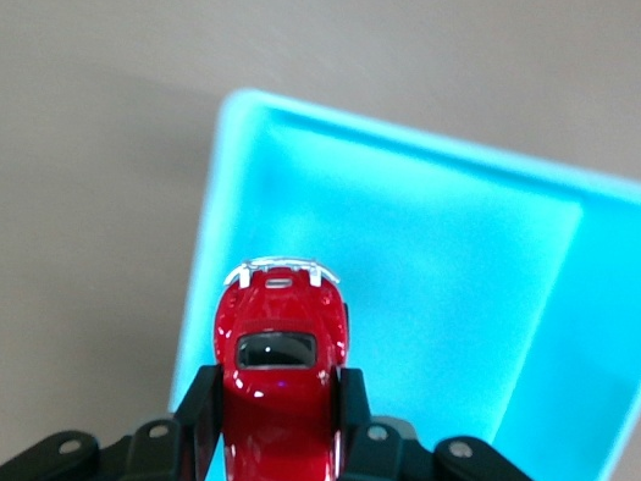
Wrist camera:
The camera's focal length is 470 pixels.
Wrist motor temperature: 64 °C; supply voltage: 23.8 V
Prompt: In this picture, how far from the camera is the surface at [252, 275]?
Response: about 16.1cm

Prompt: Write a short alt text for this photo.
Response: A black gripper holds a shiny red toy car over a bright blue plastic container.

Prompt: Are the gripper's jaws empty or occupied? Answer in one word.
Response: Occupied

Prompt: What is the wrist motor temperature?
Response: The wrist motor temperature is 64 °C.

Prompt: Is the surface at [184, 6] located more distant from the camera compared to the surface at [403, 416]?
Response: no

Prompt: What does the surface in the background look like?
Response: It is a plain, blurry grey-brown surface.

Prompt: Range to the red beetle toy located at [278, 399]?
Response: about 14.3cm

